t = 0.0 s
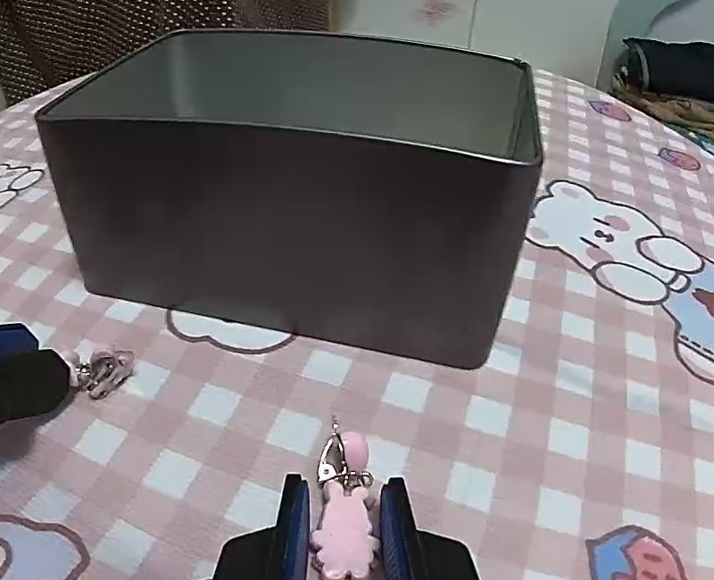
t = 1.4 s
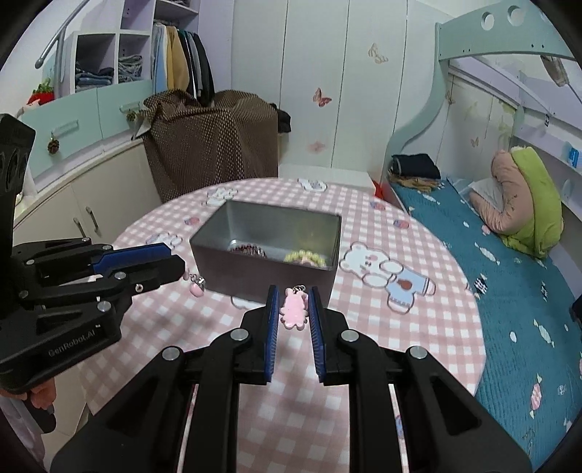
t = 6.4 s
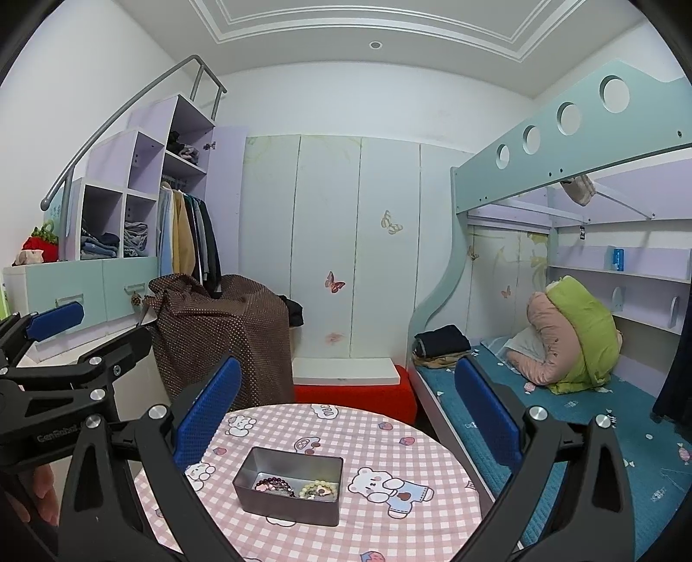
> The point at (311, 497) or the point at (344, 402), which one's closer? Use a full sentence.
Comparing the point at (344, 402) with the point at (311, 497), the nearer to the camera is the point at (311, 497).
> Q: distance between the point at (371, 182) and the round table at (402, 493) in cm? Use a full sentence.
The vector from the point at (371, 182) to the round table at (402, 493) has a length of 159.7 centimeters.
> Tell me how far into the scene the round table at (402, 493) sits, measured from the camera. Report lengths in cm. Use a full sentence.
Relative to the camera, the round table at (402, 493) sits at a depth of 31.6 centimeters.
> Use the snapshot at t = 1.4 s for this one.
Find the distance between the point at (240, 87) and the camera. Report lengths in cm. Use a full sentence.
By my estimate, the point at (240, 87) is 126.3 centimeters from the camera.
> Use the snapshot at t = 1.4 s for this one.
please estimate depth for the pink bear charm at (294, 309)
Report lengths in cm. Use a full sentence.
The scene depth at the pink bear charm at (294, 309) is 12.4 centimeters.
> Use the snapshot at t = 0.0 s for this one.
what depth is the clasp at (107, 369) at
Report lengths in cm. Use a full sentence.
The camera is separated from the clasp at (107, 369) by 15.4 centimeters.
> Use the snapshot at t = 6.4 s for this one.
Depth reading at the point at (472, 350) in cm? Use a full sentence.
The point at (472, 350) has a depth from the camera of 160.0 centimeters.
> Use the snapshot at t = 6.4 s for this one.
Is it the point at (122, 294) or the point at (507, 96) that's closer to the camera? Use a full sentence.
Comparing how far the point at (122, 294) and the point at (507, 96) are from the camera, the nearer is the point at (122, 294).
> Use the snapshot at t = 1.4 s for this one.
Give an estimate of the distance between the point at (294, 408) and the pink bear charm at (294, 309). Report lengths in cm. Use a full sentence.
The point at (294, 408) and the pink bear charm at (294, 309) are 9.8 centimeters apart.
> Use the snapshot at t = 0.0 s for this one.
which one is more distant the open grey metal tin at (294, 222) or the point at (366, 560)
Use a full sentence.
Of the open grey metal tin at (294, 222) and the point at (366, 560), the one with the larger depth is the open grey metal tin at (294, 222).
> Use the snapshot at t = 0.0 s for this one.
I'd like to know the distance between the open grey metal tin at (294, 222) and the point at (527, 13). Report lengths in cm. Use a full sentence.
The open grey metal tin at (294, 222) and the point at (527, 13) are 146.1 centimeters apart.
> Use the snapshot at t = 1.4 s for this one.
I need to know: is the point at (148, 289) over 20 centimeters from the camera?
no
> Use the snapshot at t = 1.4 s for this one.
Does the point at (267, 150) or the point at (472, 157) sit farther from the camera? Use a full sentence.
Between the point at (267, 150) and the point at (472, 157), the greater distance from the camera belongs to the point at (472, 157).
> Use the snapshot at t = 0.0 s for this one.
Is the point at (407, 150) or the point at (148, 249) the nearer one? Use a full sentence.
Measured from the camera, the closer of the point at (407, 150) and the point at (148, 249) is the point at (407, 150).
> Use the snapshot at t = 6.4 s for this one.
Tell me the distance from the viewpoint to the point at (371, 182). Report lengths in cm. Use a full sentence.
The camera sees the point at (371, 182) at a depth of 159.4 centimeters.
